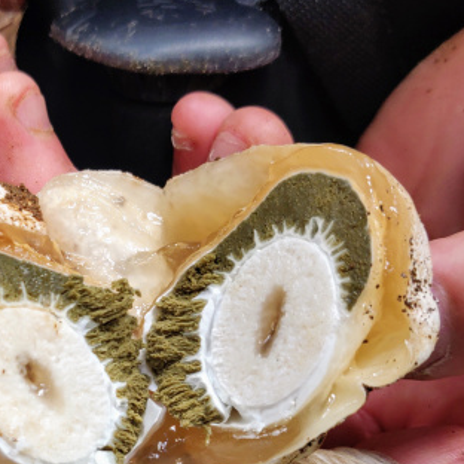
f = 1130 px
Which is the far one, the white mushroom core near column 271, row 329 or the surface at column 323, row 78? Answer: The surface at column 323, row 78 is further away.
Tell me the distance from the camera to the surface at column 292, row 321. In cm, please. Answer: Its depth is about 17.7 centimetres.
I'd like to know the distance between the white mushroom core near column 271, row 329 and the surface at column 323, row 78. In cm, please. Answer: About 8.0 centimetres.
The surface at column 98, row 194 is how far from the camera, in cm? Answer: Approximately 20.0 centimetres.
